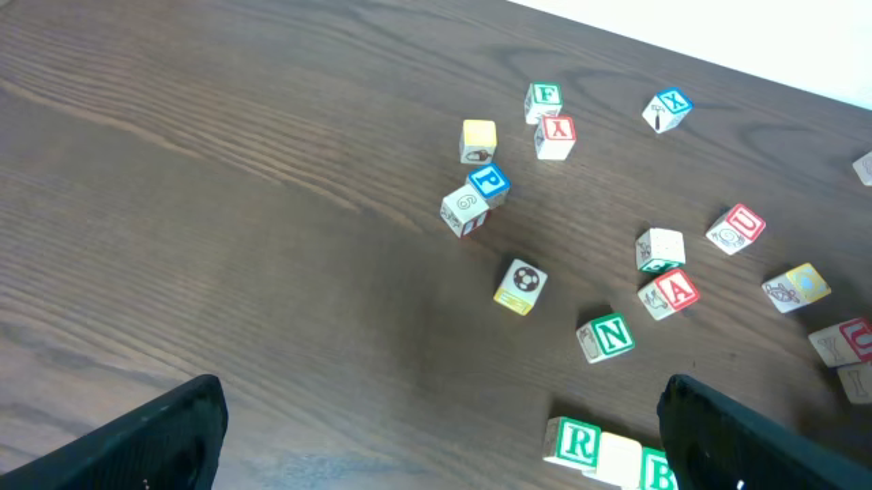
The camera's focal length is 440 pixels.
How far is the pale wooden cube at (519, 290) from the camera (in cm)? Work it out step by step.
Real span ≈ 3.8 cm
Endpoints: (510, 307), (532, 267)
Apparent span = √((532 − 510)² + (307 − 267)²) = 46 px
Depth = focal length × real span ÷ apparent span = 440 × 3.8 ÷ 46 = 36.3 cm
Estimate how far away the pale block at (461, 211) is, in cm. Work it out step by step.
Real span ≈ 3.9 cm
Endpoints: (445, 223), (481, 198)
Apparent span = √((481 − 445)² + (223 − 198)²) = 44 px
Depth = focal length × real span ÷ apparent span = 440 × 3.9 ÷ 44 = 39.0 cm
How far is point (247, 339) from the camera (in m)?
0.346
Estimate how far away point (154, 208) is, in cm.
38.7
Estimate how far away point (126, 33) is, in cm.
47.4
